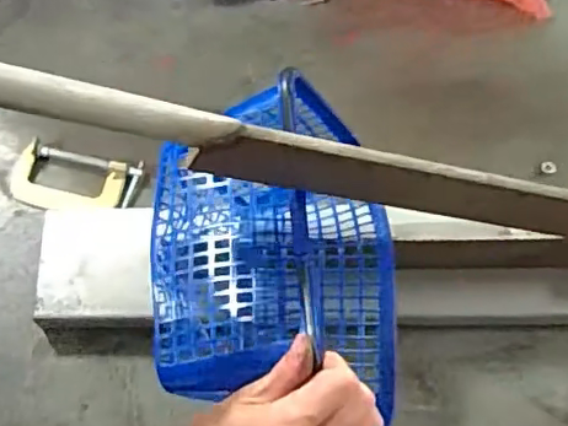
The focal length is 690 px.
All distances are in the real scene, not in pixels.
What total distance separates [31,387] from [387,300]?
355 mm

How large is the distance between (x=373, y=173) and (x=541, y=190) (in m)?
0.133

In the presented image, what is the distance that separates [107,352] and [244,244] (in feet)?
0.632

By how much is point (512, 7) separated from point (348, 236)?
438 mm

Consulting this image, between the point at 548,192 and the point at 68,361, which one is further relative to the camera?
the point at 68,361

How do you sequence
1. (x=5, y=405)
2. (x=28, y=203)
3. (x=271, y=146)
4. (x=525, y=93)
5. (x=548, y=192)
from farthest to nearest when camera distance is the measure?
1. (x=525, y=93)
2. (x=28, y=203)
3. (x=5, y=405)
4. (x=548, y=192)
5. (x=271, y=146)

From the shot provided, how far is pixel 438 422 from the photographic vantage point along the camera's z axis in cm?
67.2

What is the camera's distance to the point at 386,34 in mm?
870

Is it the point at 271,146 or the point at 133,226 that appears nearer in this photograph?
the point at 271,146

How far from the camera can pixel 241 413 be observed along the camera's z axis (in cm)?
44.2

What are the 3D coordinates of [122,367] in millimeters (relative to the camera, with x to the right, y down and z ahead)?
(-161, 154, 673)

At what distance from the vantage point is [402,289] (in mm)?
689

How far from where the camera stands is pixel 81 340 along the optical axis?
0.679m

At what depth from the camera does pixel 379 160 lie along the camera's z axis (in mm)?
472

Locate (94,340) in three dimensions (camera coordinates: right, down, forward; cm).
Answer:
(-19.1, 12.9, 68.0)

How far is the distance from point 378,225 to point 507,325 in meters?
0.189

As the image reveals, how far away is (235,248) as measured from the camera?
0.608m

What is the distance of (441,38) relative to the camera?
86.8 centimetres

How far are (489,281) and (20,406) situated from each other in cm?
47.0

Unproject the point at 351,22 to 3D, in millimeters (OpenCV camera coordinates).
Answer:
(82, -239, 873)

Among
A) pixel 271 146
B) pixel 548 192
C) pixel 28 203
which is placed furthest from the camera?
pixel 28 203

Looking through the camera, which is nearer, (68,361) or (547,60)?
(68,361)

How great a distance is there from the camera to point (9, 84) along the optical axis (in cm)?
37.0
